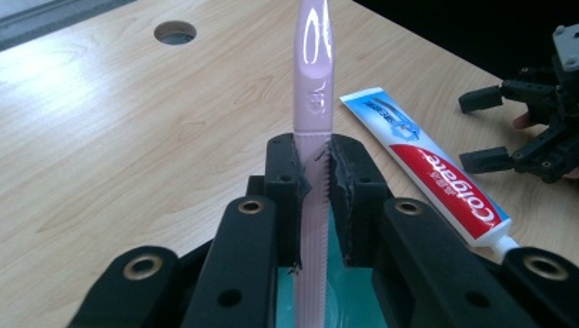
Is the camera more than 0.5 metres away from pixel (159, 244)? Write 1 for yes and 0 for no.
0
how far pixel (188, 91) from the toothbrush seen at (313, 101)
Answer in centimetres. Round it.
26
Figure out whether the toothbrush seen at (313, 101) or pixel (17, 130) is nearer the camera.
toothbrush seen at (313, 101)
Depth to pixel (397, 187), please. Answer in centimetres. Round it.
29
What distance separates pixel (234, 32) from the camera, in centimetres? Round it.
39
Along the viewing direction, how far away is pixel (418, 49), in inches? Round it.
17
